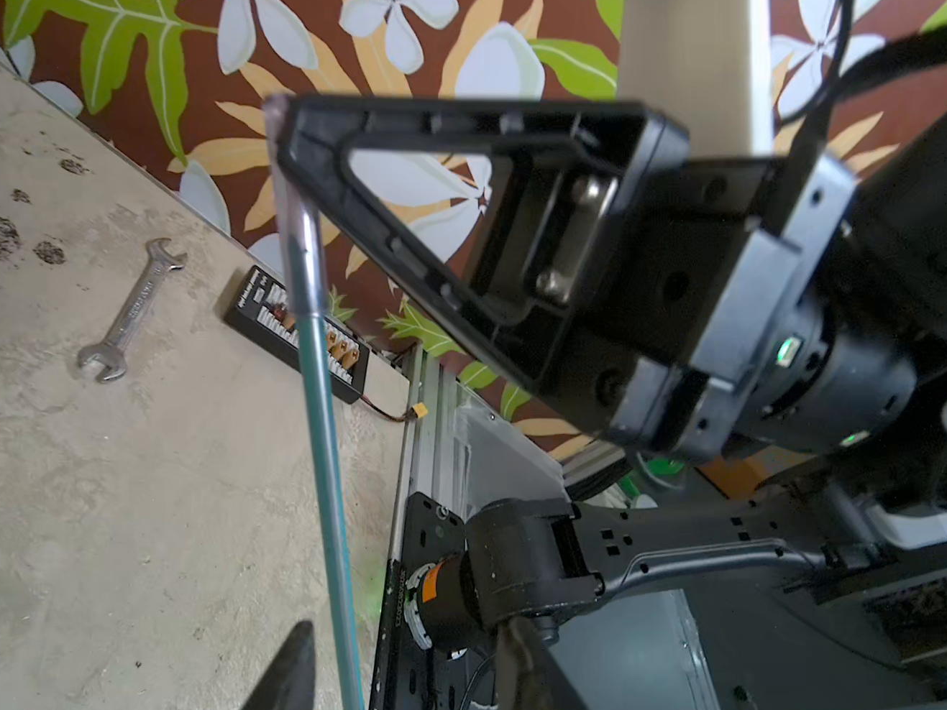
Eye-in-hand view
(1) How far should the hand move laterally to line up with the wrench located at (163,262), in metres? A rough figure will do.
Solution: left: 0.21 m
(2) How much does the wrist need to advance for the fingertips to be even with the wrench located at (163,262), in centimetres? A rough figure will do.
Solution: 34 cm
